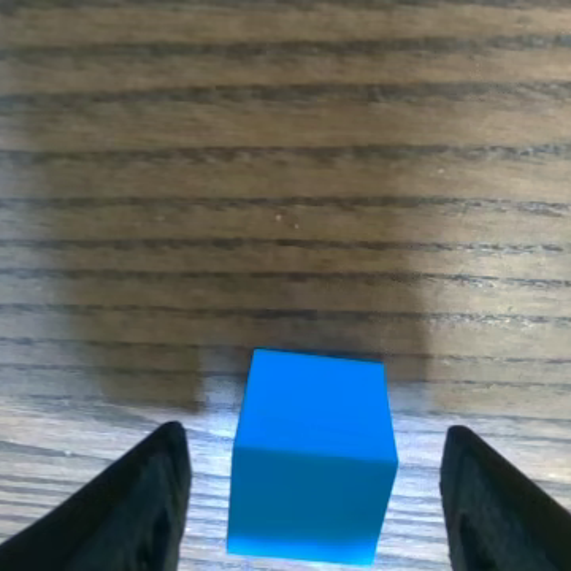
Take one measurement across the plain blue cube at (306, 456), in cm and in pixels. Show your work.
Actual size ~ 2.5 cm
Edge pixels: (233, 450), (398, 465)
Size in pixels = sqrt((398 - 233)**2 + (465 - 450)**2) = 166 px
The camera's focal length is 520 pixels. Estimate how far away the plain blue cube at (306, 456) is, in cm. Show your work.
Depth = focal length * actual size / size in pixels = 520 * 2.5 / 166 = 7.8 cm
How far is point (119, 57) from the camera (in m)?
0.078
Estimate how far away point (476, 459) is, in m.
0.076
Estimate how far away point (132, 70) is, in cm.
7.9
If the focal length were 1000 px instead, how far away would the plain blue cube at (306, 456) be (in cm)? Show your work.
Depth = focal length * actual size / size in pixels = 1000 * 2.5 / 166 = 15.1 cm
